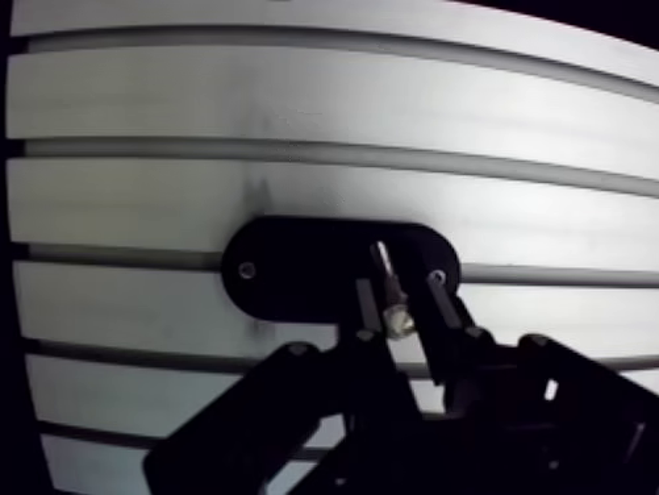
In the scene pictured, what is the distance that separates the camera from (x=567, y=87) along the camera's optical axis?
0.698 ft

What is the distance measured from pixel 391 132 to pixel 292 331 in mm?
99

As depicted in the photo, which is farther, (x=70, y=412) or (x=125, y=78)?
(x=70, y=412)

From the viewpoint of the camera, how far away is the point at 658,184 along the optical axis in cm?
23.3

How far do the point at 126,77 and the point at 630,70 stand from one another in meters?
0.24

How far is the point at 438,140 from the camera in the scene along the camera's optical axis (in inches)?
8.44

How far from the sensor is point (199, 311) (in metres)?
0.22

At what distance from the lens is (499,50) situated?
0.21 meters

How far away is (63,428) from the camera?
23.8cm

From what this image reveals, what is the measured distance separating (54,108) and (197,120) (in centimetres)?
7.0

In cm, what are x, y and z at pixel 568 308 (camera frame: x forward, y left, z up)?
(23.7, -12.3, -3.1)

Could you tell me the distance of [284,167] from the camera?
0.699 ft

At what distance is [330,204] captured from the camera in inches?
8.58

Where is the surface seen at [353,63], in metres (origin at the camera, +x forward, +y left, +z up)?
(0.205, -0.010, 0.078)

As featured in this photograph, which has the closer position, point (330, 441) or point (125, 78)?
point (125, 78)

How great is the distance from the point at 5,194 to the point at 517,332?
10.26 inches
